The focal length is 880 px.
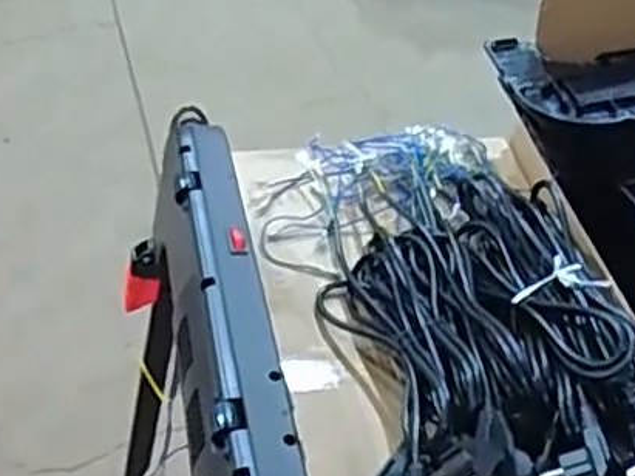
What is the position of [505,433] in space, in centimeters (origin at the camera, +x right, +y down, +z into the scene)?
(13.1, 13.6, 60.8)

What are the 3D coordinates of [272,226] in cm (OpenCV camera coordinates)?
(-4.4, -1.1, 87.2)

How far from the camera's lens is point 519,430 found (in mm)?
662

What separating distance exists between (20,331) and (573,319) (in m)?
1.54

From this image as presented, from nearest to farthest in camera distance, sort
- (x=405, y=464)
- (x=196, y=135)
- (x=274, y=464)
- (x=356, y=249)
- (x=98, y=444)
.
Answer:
1. (x=274, y=464)
2. (x=405, y=464)
3. (x=196, y=135)
4. (x=356, y=249)
5. (x=98, y=444)

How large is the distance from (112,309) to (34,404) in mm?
259

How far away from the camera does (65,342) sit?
1.94 metres

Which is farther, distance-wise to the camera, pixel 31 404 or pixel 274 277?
pixel 31 404

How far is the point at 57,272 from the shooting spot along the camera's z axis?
2049mm

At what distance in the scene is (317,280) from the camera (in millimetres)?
828

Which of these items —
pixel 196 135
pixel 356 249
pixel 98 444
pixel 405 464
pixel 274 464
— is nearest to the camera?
pixel 274 464

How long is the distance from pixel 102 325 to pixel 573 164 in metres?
1.33

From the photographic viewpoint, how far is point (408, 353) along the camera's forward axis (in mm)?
715

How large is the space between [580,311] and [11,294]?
1614mm

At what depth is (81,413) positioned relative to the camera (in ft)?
5.96

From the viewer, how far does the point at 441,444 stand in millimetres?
632

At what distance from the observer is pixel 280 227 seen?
87.5 centimetres

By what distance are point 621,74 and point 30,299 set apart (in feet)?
4.97

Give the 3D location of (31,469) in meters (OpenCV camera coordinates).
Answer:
(-0.552, 0.447, 1.744)

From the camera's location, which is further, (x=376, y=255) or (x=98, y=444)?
(x=98, y=444)

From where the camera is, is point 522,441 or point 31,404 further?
point 31,404

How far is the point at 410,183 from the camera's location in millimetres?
924

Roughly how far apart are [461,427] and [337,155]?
1.291 ft
